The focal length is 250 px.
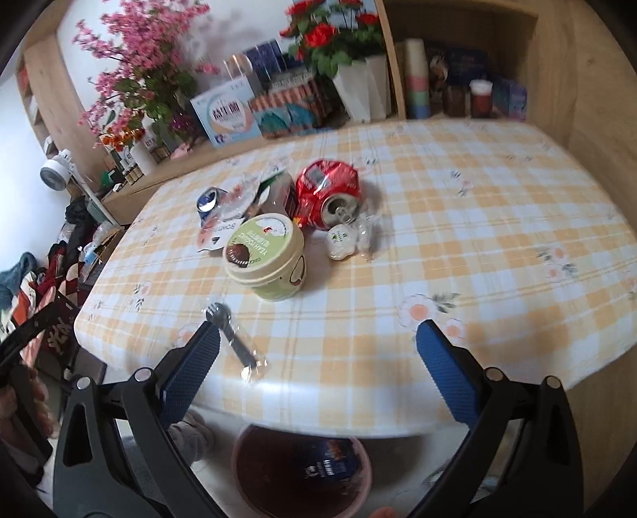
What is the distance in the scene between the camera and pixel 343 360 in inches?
8.14

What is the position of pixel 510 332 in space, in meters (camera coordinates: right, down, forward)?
(0.180, 0.072, 0.171)

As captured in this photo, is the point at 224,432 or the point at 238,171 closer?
the point at 238,171

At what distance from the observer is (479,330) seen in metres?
0.184

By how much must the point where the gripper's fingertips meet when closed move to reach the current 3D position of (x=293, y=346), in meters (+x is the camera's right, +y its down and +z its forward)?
(-0.026, 0.053, 0.098)

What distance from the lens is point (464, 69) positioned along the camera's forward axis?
536 millimetres

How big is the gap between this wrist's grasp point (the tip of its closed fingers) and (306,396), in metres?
0.110

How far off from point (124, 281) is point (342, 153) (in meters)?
0.527

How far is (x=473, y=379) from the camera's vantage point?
0.062m

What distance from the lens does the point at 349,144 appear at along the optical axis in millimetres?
478

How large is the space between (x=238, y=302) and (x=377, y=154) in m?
0.350

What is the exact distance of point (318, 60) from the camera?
45.1 centimetres

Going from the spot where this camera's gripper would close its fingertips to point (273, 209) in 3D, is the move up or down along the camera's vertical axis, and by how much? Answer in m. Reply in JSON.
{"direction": "up", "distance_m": 0.096}

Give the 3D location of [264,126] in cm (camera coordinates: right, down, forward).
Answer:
(-17.1, -40.1, 67.7)

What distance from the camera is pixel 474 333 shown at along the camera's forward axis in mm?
184

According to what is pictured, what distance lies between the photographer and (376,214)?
31.8 centimetres

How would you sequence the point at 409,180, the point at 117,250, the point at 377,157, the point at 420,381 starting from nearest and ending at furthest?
1. the point at 420,381
2. the point at 409,180
3. the point at 377,157
4. the point at 117,250

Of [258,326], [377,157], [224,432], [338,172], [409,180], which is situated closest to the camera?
[258,326]

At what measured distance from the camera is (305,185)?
1.100ft

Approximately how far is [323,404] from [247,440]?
323 mm

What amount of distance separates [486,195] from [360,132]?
1.091 feet

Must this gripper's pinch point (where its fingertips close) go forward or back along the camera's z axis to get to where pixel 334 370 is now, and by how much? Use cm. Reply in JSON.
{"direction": "forward", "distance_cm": 7.3}

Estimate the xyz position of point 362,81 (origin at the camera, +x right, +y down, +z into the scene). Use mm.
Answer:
(111, -443, 504)

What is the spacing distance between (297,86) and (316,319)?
0.607 metres

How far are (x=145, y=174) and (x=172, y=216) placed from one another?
0.947 metres

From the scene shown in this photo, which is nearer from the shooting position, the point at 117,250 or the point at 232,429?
the point at 117,250
